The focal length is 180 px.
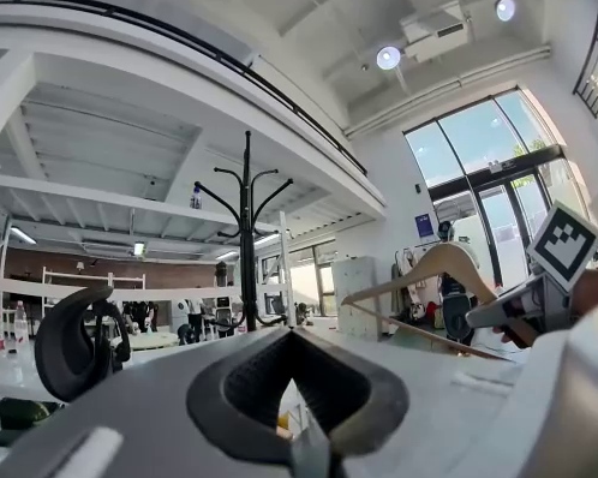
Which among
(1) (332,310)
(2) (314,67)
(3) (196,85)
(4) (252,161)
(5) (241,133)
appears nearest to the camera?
(3) (196,85)

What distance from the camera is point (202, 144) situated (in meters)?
1.36

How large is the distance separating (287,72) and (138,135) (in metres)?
3.01

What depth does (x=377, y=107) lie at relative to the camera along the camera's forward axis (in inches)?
147.61

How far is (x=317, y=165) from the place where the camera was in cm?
189.3

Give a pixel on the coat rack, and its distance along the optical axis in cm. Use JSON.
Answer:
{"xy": [247, 235], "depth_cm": 62.5}

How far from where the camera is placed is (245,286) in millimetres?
585

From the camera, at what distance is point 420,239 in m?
3.37

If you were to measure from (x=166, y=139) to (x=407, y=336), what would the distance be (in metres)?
4.26

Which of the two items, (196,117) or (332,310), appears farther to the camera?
(332,310)

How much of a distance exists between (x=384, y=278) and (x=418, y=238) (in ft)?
3.60

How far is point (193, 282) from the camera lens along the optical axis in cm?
444.1

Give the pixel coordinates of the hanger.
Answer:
(441, 267)

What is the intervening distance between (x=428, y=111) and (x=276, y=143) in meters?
4.46

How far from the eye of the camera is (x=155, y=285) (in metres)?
3.69

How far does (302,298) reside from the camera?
536.3 centimetres

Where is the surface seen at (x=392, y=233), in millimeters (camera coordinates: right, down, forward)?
(2035, -112, 3747)

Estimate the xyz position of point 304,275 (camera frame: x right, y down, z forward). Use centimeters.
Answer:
(16.8, 110.8, 540.4)

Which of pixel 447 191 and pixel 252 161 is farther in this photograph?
pixel 447 191
